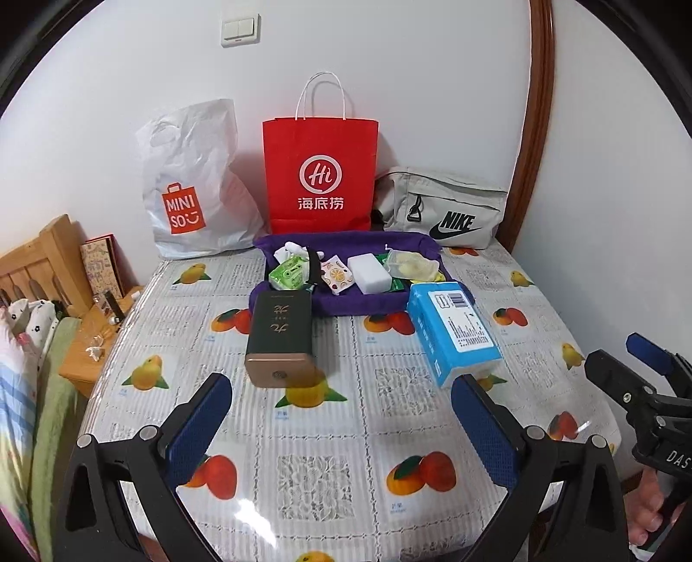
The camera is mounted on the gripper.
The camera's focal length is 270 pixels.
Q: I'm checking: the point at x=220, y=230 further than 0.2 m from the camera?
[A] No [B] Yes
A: B
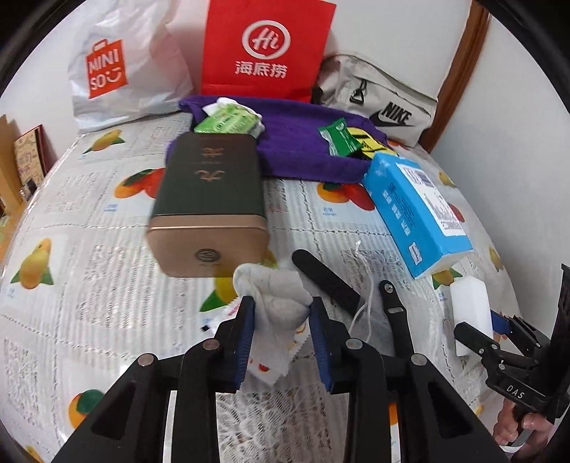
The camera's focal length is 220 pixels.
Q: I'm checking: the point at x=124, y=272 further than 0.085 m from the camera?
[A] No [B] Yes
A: B
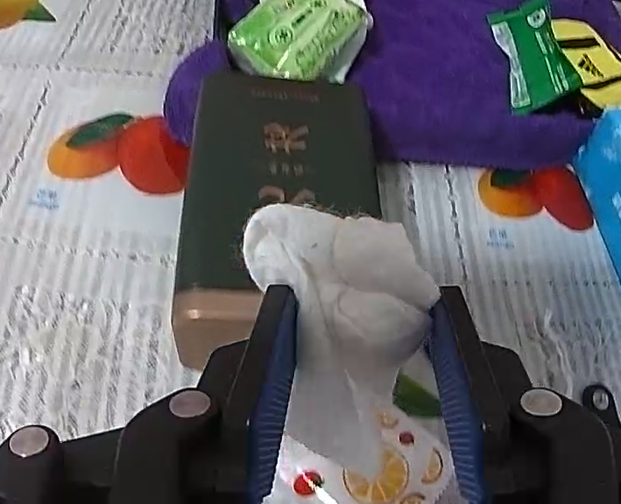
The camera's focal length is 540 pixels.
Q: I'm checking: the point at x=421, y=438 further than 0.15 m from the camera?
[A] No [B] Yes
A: B
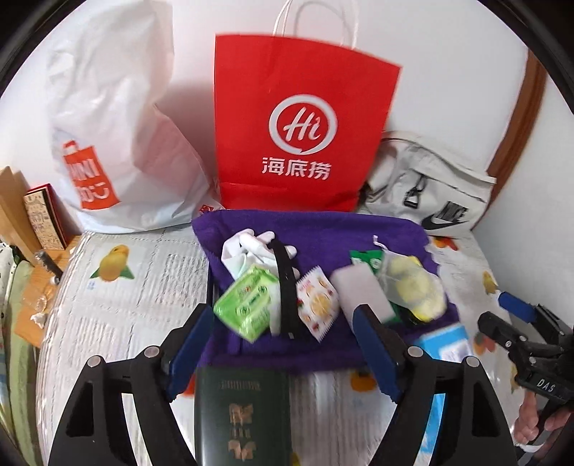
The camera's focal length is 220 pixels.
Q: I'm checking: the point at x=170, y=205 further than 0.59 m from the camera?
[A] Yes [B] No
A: B
